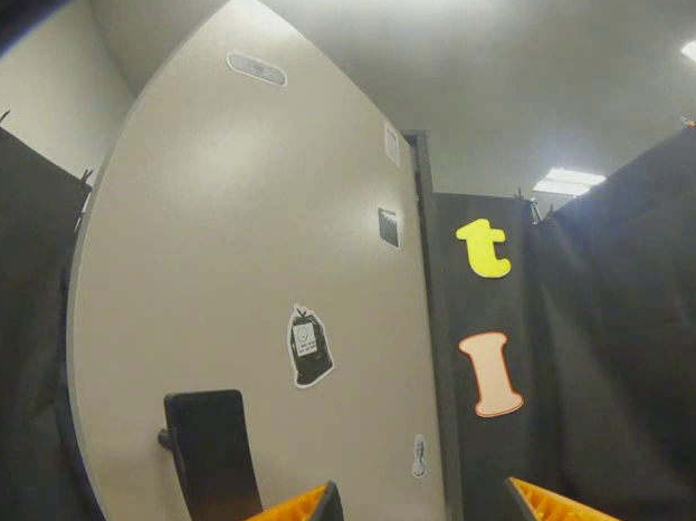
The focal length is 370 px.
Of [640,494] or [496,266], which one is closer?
[640,494]

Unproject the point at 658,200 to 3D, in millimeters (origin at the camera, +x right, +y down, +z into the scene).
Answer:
(856, -261, 767)

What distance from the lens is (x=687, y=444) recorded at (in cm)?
49.9

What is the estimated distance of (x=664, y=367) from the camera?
0.660m

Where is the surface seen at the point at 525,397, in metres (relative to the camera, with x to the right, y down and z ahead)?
(0.573, 0.503, 1.008)

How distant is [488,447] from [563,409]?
297 millimetres

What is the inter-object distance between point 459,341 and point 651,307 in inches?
24.63

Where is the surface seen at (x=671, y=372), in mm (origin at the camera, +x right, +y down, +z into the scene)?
(830, 290, 629)

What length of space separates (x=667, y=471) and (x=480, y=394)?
66.0 cm

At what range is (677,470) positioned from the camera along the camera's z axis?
491 mm

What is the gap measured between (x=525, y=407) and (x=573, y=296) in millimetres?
480

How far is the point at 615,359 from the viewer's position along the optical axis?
0.843 meters

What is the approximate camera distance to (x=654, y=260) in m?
0.766

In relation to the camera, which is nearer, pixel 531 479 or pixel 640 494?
pixel 640 494

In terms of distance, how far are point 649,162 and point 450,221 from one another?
0.787 meters

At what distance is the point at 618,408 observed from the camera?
0.775 meters

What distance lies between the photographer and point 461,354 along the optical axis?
3.598 feet

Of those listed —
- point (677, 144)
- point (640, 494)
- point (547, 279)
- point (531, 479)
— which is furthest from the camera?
point (547, 279)

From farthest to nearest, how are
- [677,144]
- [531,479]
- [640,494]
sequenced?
[531,479] > [677,144] > [640,494]

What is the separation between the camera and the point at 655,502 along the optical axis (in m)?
0.501

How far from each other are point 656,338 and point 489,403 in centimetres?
57.3

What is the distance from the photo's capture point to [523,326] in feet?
3.784

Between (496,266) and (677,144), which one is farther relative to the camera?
(496,266)
